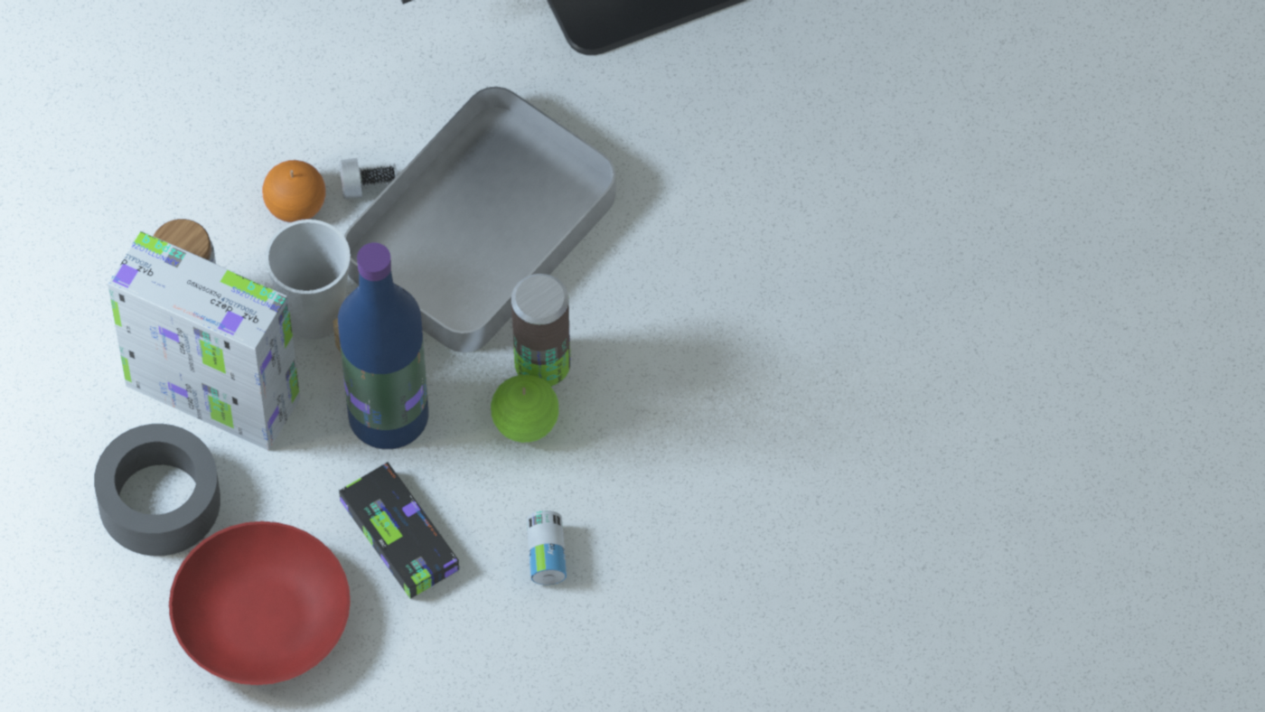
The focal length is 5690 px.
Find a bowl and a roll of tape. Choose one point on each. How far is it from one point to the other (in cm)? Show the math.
Bowl: at (259, 603), depth ~ 524.2 cm
Roll of tape: at (151, 453), depth ~ 529.1 cm
Offset across the image ~ 17.2 cm
Depth offset = 529.1 - 524.2 = 4.9 cm
Straight-line distance = sqrt(offset across the image**2 + depth offset**2) = sqrt(17.2**2 + 4.9**2) = 17.9 cm
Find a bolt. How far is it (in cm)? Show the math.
Position in the image: (359, 176)
Opposite edges: (341, 179), (395, 173)
Span in pixels = sqrt((395 - 341)**2 + (179 - 173)**2) = 54 px
Real span ~ 5.4 cm
Distance from the camera = focal length * real span / span in pixels = 5690 * 5.4 / 54 = 569.0 cm
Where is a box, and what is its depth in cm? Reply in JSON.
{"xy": [204, 340], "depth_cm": 517.9}
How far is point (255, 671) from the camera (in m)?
5.200
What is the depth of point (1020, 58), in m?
5.518
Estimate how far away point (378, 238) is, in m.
5.424
